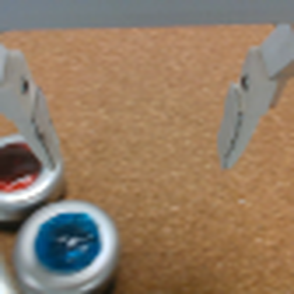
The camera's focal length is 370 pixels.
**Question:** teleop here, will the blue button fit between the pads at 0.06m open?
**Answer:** yes

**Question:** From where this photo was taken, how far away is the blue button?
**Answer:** approx. 0.236m

